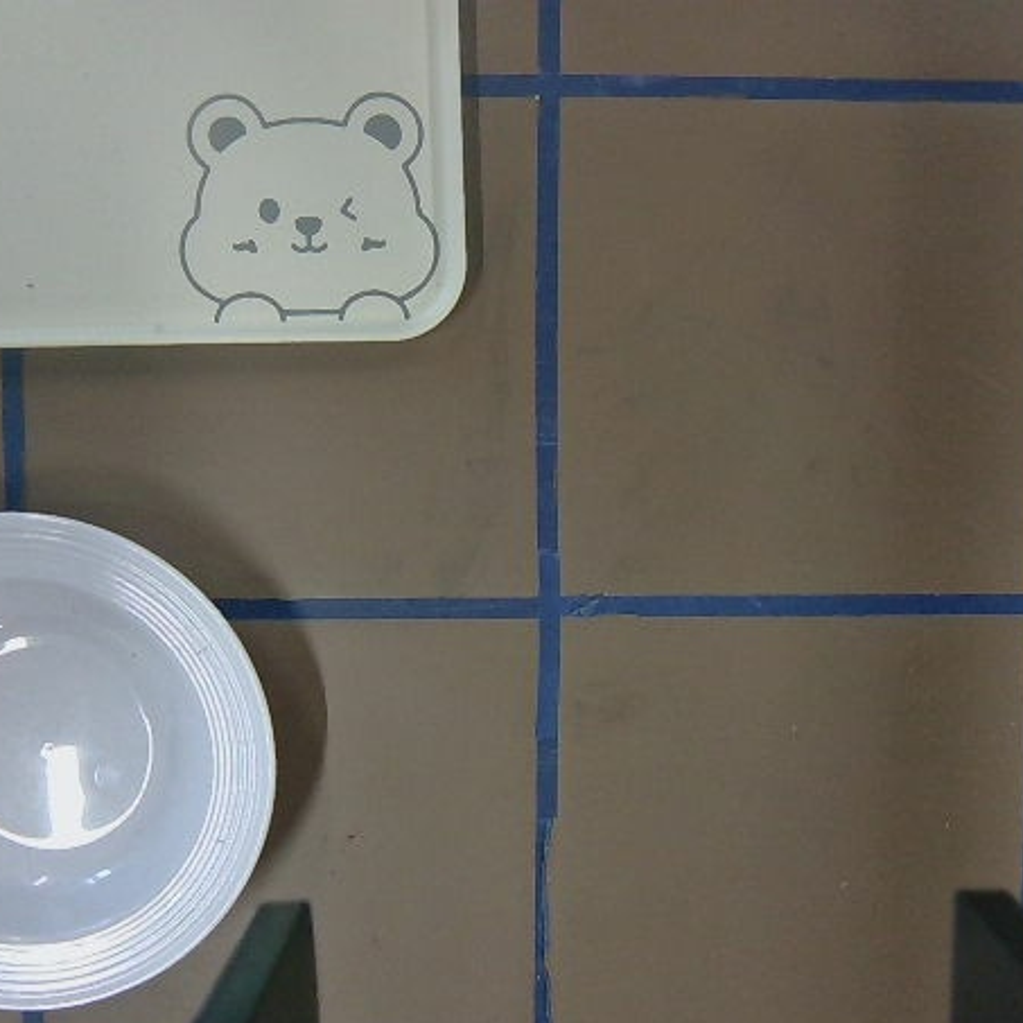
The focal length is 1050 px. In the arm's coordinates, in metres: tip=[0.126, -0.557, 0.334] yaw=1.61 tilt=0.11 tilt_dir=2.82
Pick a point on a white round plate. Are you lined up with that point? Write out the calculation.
White round plate: at (50, 735)
Spot straight below the gripper: (550, 657)
Offset right in the picture ≈ -0.231 m
Offset up in the picture ≈ -0.029 m
Picture right, in the arm's axes = (cos(yaw), sin(yaw)) = (cos(1.61), sin(1.61)) = (-0.039, 0.999)
Picture up, in the arm's axes = (-sin(yaw), cos(yaw)) = (-0.999, -0.039)
Move = offset right × picture right + offset up × picture up = -0.231 × (-0.039, 0.999) + (-0.029) × (-0.999, -0.039) = (0.038, -0.230) m
New position = tip + move = (0.126, -0.557) + (0.038, -0.230) = (0.164, -0.787) m
Distance to move = √(0.038² + (-0.230)²) = 0.233 m
Lined up (within 0.02 m)? 0.233 ≥ 0.02, so no
